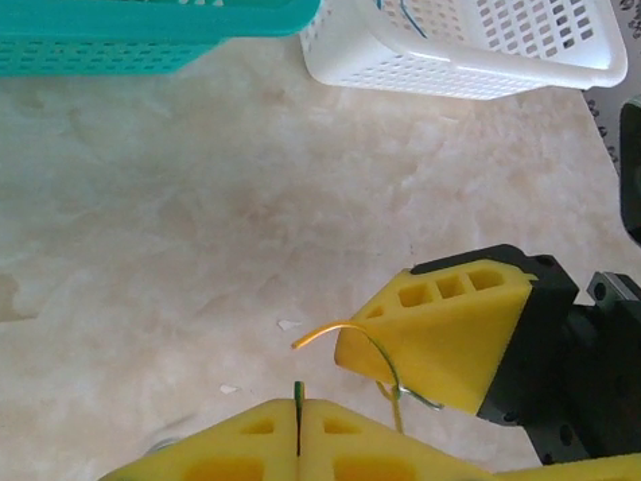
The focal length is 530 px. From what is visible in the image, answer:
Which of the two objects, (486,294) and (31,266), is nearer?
(486,294)

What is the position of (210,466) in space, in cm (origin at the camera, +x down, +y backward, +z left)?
(3.1, -7.1, 1.5)

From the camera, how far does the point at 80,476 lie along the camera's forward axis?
0.783 feet

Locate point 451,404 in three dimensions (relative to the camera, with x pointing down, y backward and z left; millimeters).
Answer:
(57, -187, -46)

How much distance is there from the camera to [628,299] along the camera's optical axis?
0.517 ft

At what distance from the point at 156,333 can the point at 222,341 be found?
37 mm

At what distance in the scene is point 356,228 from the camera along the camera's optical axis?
0.363 m

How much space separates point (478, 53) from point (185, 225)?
19.4 centimetres

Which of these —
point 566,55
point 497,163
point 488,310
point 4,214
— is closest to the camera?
point 488,310

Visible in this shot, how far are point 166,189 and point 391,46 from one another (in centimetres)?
14.4

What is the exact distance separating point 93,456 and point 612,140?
618 mm

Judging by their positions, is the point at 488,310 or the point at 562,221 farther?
the point at 562,221

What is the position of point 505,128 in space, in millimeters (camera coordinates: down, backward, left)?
(-101, -484, -167)

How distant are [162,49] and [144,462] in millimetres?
231

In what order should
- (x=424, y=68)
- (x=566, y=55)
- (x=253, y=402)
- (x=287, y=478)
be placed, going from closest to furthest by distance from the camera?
(x=287, y=478)
(x=253, y=402)
(x=424, y=68)
(x=566, y=55)

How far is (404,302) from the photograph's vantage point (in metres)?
0.178

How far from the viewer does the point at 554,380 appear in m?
0.184

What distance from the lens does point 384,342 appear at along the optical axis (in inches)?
6.64

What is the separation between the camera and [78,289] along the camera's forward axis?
258 millimetres

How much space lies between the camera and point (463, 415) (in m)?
0.370

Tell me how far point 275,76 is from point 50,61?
5.99 inches

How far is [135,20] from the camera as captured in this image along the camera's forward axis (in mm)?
195
